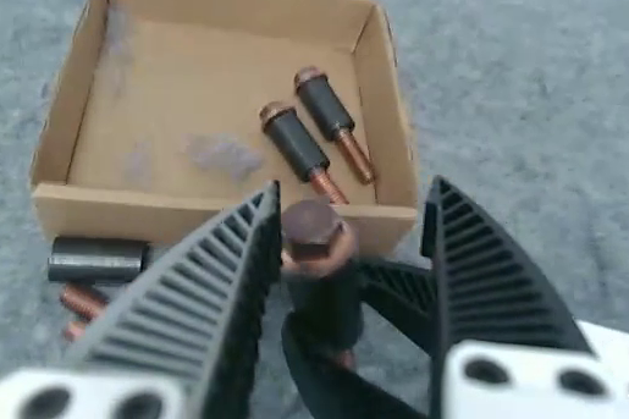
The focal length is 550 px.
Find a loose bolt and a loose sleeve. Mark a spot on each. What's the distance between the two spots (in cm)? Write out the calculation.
Loose bolt: at (76, 303), depth ≈ 21.4 cm
Loose sleeve: at (94, 260), depth ≈ 22.3 cm
Offset across the image ≈ 1.5 cm
Depth offset = 22.3 - 21.4 = 0.9 cm
Distance = √(offset across the image² + depth offset²) = √(1.5² + 0.9²) = 1.7 cm
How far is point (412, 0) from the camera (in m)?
0.43
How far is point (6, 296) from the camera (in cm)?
21.1
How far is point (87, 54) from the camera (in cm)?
28.3
